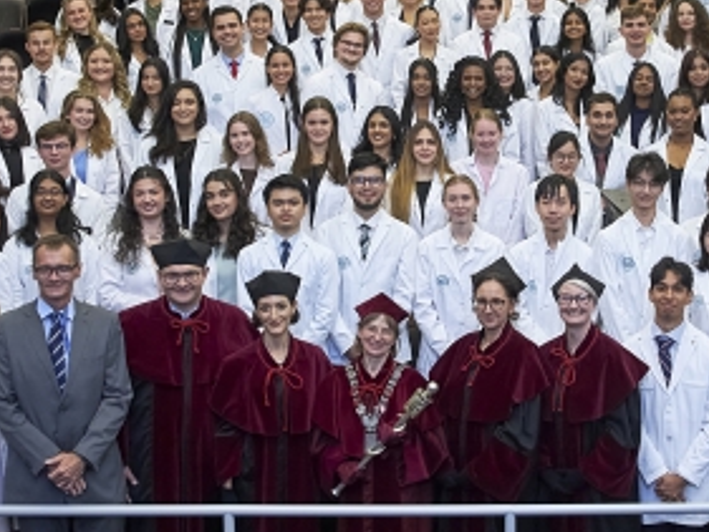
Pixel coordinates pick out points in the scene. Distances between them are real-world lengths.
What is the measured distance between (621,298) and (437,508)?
2.06 meters

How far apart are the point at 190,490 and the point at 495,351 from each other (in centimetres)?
128

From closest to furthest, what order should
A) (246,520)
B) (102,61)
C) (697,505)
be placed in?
(697,505)
(246,520)
(102,61)

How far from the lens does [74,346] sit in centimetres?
575

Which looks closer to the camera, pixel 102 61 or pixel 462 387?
pixel 462 387

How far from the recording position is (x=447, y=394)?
19.1 ft

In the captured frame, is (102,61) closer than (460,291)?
No

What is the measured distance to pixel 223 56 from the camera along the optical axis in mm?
9130

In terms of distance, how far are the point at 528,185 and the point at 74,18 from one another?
3379 millimetres

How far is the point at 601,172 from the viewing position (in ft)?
25.8

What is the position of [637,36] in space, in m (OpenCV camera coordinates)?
(1.66, -1.35, 8.85)

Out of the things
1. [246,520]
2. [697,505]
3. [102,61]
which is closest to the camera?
[697,505]

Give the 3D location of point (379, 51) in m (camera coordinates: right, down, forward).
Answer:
(0.16, -1.36, 9.66)

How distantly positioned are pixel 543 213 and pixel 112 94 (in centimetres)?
319

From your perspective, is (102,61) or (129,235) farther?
(102,61)

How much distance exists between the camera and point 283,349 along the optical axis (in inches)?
229

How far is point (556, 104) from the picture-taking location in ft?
27.5

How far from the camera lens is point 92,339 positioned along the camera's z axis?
5747 millimetres

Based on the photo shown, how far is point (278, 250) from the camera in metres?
6.47

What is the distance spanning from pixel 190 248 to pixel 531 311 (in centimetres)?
156

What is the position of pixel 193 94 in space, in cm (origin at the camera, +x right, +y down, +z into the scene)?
(-81, -87, 771)

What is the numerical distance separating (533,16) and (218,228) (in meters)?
3.96

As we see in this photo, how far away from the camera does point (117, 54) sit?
8.91 meters
